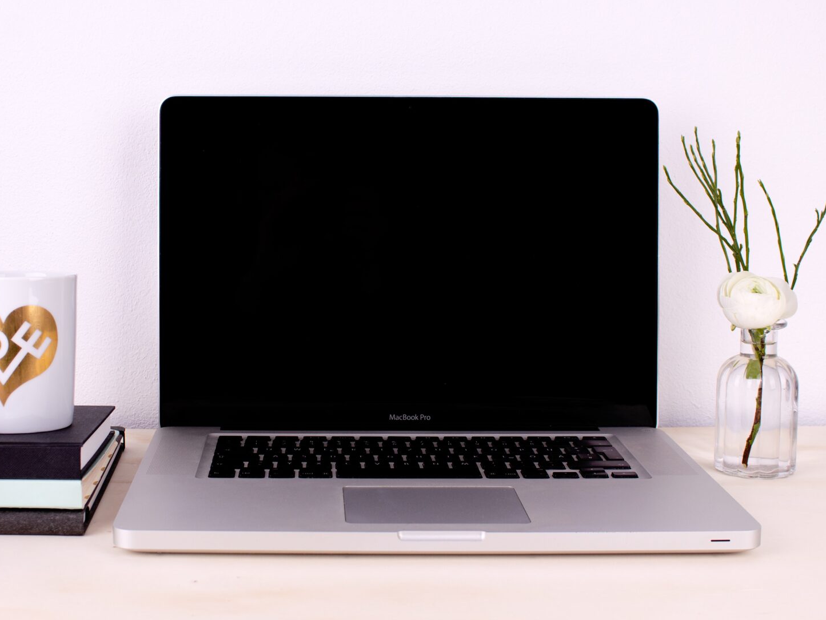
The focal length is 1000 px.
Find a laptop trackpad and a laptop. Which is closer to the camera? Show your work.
Laptop trackpad: pixel (434, 506), depth ≈ 55.5 cm
Laptop: pixel (414, 332), depth ≈ 69.3 cm
Compare the depths: 55.5 < 69.3
Closer to the camera: laptop trackpad
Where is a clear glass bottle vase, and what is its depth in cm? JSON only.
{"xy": [757, 409], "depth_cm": 65.9}
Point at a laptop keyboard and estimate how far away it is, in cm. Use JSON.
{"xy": [415, 459], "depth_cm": 62.9}
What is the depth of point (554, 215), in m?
0.69
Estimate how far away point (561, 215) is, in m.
0.69
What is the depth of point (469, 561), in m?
0.52
